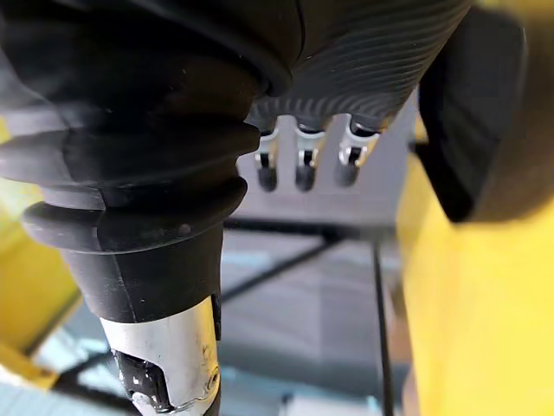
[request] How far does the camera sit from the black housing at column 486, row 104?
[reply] 19.5 centimetres
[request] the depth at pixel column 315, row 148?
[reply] 16.8 centimetres
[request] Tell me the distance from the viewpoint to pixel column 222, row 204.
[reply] 6.7 centimetres
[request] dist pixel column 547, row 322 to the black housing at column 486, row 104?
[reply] 15.5 centimetres
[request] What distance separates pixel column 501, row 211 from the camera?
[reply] 20.0 centimetres
